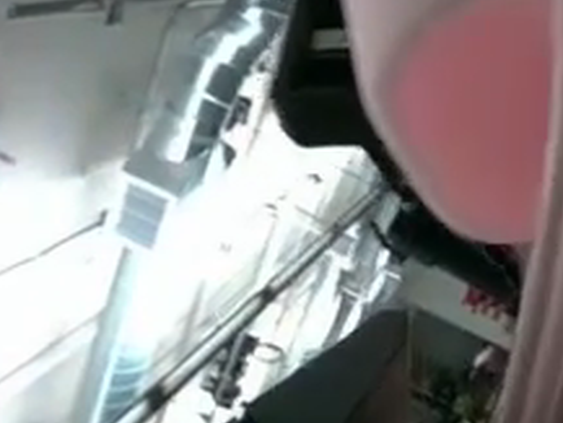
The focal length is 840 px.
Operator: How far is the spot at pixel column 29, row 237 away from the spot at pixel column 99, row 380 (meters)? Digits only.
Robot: 0.74
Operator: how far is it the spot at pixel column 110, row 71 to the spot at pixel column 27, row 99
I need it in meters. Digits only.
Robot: 0.42
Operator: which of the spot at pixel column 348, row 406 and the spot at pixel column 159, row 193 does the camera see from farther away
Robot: spot at pixel column 159, row 193
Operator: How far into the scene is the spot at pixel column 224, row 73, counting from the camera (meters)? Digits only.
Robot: 3.64
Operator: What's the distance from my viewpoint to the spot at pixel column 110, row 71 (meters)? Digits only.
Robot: 3.46
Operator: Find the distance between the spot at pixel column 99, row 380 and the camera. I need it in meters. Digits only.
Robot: 3.84
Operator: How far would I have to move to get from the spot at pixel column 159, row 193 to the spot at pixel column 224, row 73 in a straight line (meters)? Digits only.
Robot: 0.56
